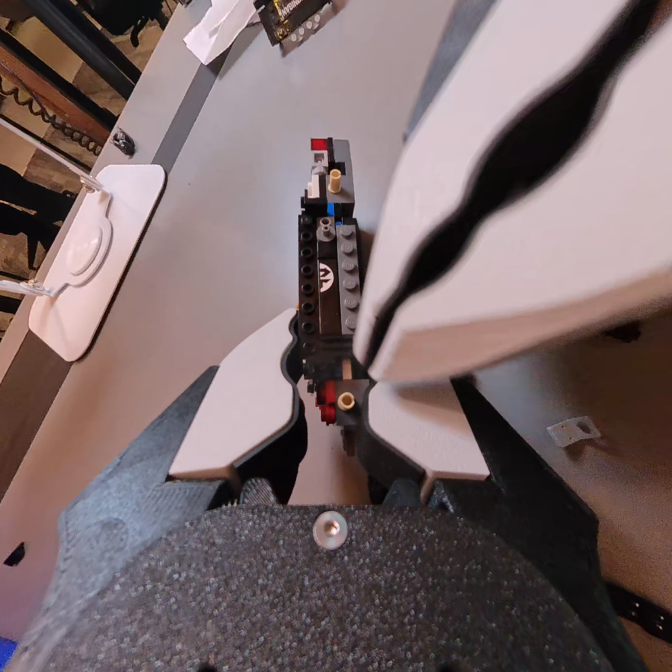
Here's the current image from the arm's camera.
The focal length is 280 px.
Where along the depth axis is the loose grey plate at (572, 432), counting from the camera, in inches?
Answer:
~4.3 in
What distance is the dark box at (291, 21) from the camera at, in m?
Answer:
~0.244 m
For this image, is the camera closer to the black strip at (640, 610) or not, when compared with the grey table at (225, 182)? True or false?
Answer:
true
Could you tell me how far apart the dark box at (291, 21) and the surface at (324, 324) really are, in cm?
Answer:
~30.3 cm
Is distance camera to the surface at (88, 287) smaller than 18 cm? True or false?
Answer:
false
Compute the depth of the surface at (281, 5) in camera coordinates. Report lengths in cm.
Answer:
~23.9 cm
